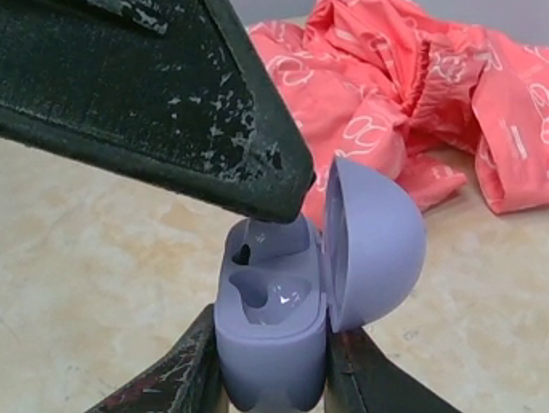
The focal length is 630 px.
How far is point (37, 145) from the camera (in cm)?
9.2
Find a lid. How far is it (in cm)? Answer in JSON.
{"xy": [373, 238], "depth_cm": 10.8}
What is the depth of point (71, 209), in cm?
46.4
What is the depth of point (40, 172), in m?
0.499
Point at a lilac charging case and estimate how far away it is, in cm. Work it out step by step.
Location: (294, 286)
Opposite edges: (223, 375), (389, 180)
Size in the image = sqrt((389 - 223)^2 + (375 - 180)^2) = 256 px
True size ≈ 4.7 cm
Distance = focal length * true size / size in the image = 630 * 4.7 / 256 = 11.6 cm
